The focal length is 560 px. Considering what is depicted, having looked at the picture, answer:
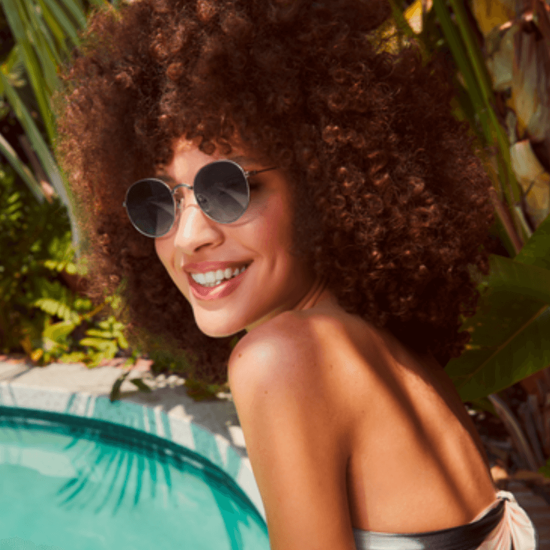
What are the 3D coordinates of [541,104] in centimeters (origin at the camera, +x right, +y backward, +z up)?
(113, -236, 72)

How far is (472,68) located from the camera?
2.83 m

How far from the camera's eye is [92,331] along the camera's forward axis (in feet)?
18.1

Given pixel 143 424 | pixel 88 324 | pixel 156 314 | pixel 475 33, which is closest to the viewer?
pixel 156 314

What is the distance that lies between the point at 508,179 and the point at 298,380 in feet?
7.11

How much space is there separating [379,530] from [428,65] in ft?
4.18

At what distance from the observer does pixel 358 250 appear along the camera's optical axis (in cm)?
144

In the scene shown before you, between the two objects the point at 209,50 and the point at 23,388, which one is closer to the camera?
the point at 209,50

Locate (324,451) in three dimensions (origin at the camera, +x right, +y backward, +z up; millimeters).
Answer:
(94, -1062, -337)

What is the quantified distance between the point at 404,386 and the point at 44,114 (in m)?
3.15

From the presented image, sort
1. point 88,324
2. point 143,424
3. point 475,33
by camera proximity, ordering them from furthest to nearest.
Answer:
point 88,324
point 143,424
point 475,33

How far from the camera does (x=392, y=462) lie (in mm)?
1182

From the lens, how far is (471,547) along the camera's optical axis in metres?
1.26

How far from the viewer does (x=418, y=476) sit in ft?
3.94

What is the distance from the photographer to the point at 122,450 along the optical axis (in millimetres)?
4668

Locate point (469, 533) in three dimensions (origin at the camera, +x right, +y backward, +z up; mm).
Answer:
(438, -1255, -583)

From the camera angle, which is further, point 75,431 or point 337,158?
point 75,431

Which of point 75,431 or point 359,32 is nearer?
point 359,32

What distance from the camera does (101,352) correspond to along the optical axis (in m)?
5.75

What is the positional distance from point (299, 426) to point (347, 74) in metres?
0.84

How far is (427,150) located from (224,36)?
60 centimetres

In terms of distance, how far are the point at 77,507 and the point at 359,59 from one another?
3574 millimetres

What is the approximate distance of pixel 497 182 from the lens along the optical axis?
267cm
